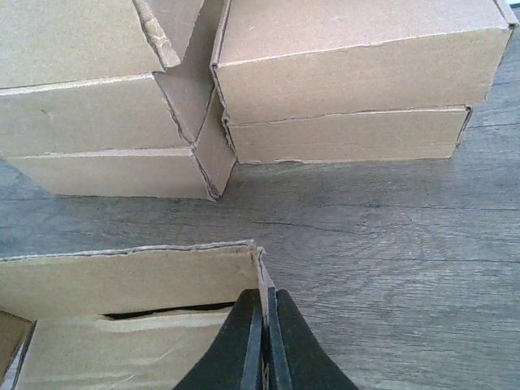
Input: Which side of the cardboard lid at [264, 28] is the paper box at [400, 134] on in the image, left or right?
Output: right
Input: If the gripper moves 4 in straight forward, do its fingertips overshoot the position level with the cardboard lid?
Output: no
Input: Direction in the image for moving the cardboard lid to the paper box at [400, 134]? Answer up or down.
Output: down
